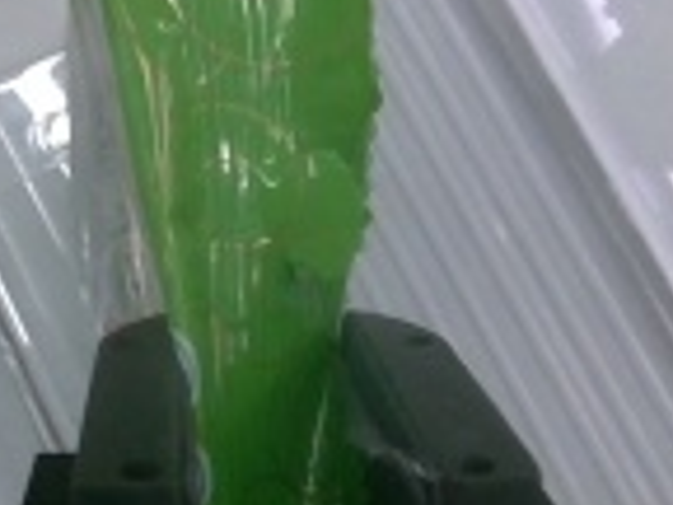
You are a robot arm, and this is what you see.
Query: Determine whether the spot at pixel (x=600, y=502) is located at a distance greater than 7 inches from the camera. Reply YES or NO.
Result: YES
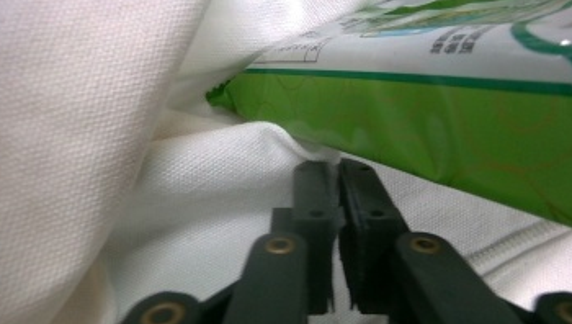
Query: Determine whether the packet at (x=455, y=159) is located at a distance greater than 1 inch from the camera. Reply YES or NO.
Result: YES
